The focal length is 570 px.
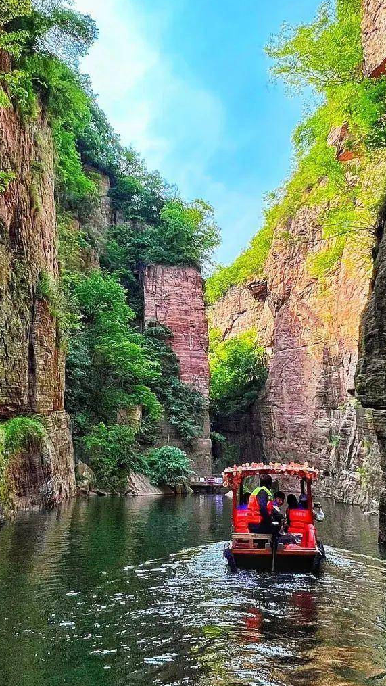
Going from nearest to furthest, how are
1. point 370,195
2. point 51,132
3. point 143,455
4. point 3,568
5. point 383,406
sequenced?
point 3,568 < point 383,406 < point 370,195 < point 51,132 < point 143,455

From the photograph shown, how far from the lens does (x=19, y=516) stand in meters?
17.6

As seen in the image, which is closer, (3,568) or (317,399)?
(3,568)

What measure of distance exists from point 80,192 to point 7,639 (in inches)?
1217

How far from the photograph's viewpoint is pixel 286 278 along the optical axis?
41.1 meters

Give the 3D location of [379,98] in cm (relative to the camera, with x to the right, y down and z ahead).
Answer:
(513, -673, 1528)

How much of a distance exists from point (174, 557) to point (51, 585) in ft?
12.1

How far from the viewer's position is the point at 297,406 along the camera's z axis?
3701cm

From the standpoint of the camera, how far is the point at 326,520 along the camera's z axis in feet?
69.2

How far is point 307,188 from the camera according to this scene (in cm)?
3877

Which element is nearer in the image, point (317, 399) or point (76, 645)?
point (76, 645)

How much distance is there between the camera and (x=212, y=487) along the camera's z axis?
3596cm

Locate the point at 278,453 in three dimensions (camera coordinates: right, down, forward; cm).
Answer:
(599, 767, 4016)

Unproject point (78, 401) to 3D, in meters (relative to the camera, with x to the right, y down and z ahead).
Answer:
(-6.20, 3.13, 31.23)

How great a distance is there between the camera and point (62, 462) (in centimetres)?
2468

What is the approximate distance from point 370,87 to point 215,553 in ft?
41.8

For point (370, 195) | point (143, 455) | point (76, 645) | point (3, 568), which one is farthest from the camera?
point (143, 455)

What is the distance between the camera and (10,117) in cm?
2107

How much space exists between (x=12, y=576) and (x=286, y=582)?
4.74 m

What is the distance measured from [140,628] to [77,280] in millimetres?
26590

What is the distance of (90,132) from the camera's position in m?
39.6

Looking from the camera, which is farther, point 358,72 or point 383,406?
point 358,72

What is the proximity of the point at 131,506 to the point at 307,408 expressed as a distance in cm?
1542
